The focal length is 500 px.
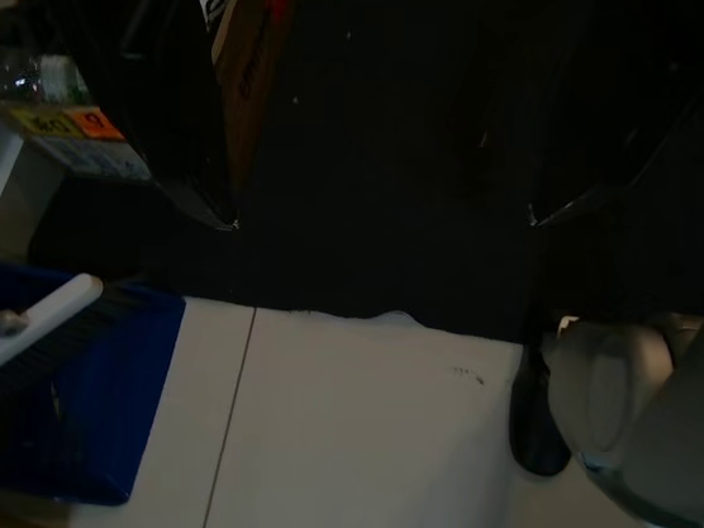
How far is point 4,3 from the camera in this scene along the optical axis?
62.9 cm

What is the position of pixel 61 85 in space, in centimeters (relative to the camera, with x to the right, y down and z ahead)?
(-30.9, -19.0, 53.0)

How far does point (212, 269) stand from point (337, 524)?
0.351 metres

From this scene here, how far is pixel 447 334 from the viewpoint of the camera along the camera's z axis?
606 mm

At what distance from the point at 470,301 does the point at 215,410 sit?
0.340m

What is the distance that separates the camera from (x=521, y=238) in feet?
2.051

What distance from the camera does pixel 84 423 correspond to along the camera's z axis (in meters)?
0.617

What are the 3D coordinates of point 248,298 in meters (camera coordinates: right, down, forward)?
(-0.134, 0.044, 0.647)

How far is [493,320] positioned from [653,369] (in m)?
0.367

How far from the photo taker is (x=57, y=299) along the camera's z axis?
57.2cm

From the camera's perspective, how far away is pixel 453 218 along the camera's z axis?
0.643 meters

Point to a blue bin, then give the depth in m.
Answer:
(53, 398), 0.631 m

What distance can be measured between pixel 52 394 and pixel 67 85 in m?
0.383

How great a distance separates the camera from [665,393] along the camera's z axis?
0.712 ft

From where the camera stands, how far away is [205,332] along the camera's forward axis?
0.645m
